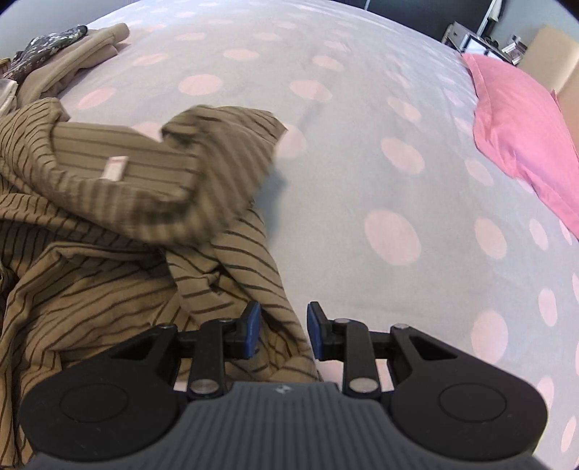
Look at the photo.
distance the spot at (448, 54) and the spot at (139, 377)
Measure in cm. Number only. Answer: 137.3
What is the direct line distance between the spot at (257, 399) and the spot at (415, 189) (cm)? Number only. Answer: 33.9
Which would the camera see as farther away: the spot at (415, 189) or the spot at (139, 377)? Answer: spot at (415, 189)
Which has the larger distance to the camera, the spot at (257, 399) or the spot at (240, 51)? Answer: spot at (240, 51)
How far from the camera would you say the spot at (334, 215) is (cm)? Number only. Answer: 27.9
how far is it the spot at (240, 51) to the spot at (334, 215)
Measure in cm. Number only. Answer: 42.5
Can you tell how far the spot at (448, 54) is from the camera (cm)? Number only. Answer: 80.5
Find out if the spot at (449, 372) is farther than 13 cm from the camera
Write 1 for yes and 0 for no. Answer: 0
